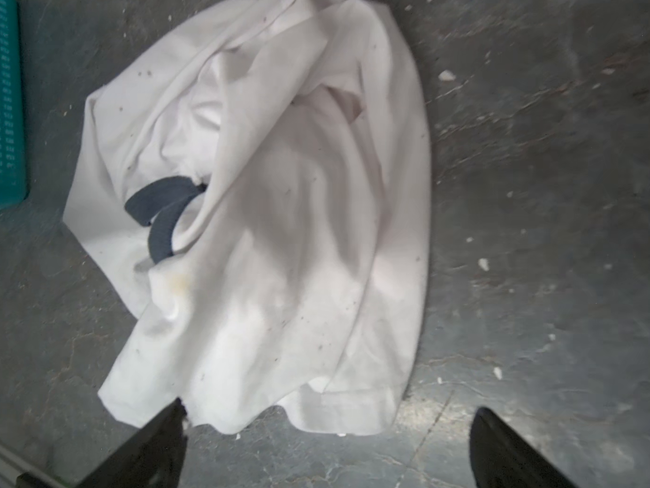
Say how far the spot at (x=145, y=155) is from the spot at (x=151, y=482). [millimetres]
152 mm.
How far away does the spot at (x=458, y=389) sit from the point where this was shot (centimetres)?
18.5 cm.
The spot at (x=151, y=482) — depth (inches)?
3.1 in.
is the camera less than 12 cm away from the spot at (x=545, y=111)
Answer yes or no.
No.
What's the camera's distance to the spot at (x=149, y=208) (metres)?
0.191 m.
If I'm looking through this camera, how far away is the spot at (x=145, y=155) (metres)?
0.178 m.
